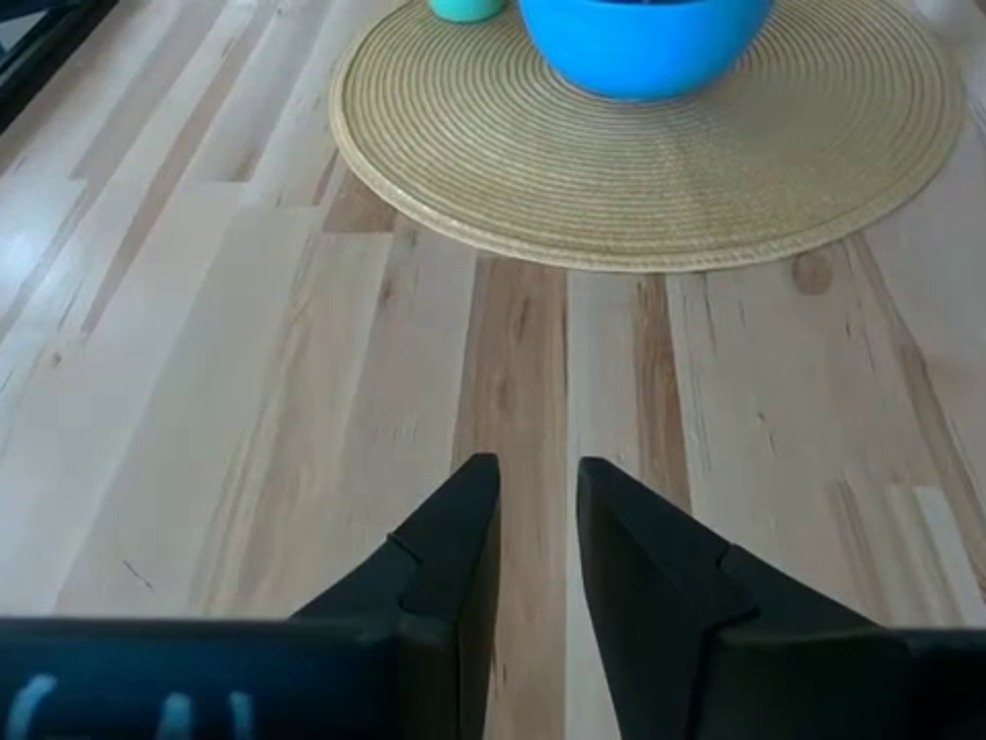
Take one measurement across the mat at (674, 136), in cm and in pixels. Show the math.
True size ~ 34.3 cm
Edges: (335, 136), (958, 136)
Size in pixels = 958 - 335 = 623 px
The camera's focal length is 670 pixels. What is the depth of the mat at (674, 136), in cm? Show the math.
Depth = focal length * true size / size in pixels = 670 * 34.3 / 623 = 36.9 cm
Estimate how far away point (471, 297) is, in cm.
30.7
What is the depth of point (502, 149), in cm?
37.3
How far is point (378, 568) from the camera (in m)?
0.07
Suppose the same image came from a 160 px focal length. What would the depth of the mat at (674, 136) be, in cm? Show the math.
Depth = focal length * true size / size in pixels = 160 * 34.3 / 623 = 8.8 cm
